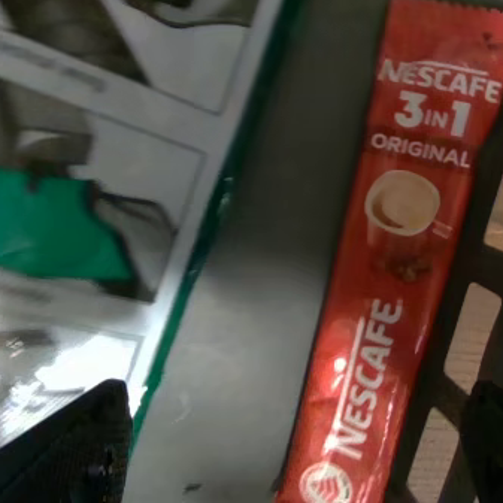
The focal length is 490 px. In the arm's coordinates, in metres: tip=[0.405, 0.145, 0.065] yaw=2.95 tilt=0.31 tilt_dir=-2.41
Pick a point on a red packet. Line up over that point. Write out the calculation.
Red packet: at (450, 42)
Going straight down, the gripper lands at: (262, 330)
Offset right in the picture ≈ 0.045 m
Offset up in the picture ≈ 0.075 m
Picture right, in the arm's axes = (cos(yaw), sin(yaw)) = (cos(2.95), sin(2.95)) = (-0.982, 0.190)
Picture up, in the arm's axes = (-sin(yaw), cos(yaw)) = (-0.190, -0.982)
Move = offset right × picture right + offset up × picture up = 0.045 × (-0.982, 0.190) + 0.075 × (-0.190, -0.982) = (-0.058, -0.065) m
New position = tip + move = (0.405, 0.145) + (-0.058, -0.065) = (0.347, 0.080) m
Distance to move = √((-0.058)² + (-0.065)²) = 0.087 m
Already lined up (within 0.02 m)? 0.087 ≥ 0.02, so no
